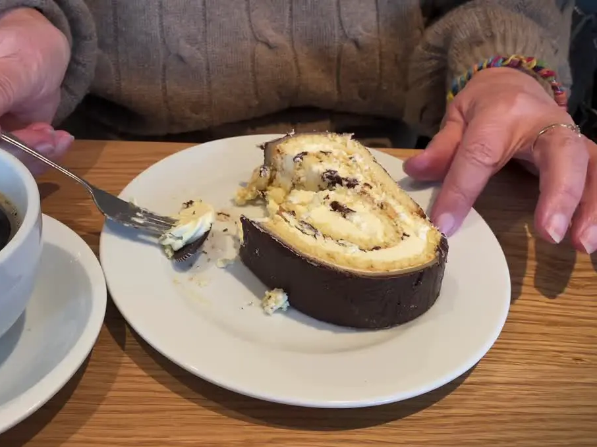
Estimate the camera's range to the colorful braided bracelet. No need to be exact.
roughly 0.52 metres
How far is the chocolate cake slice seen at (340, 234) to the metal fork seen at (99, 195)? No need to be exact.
roughly 0.12 metres
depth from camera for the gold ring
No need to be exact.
roughly 0.47 metres
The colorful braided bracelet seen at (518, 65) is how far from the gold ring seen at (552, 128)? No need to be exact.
roughly 0.06 metres
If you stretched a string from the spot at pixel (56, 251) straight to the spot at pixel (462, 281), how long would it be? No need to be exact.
roughly 0.18 metres
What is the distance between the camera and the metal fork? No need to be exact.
roughly 0.46 metres
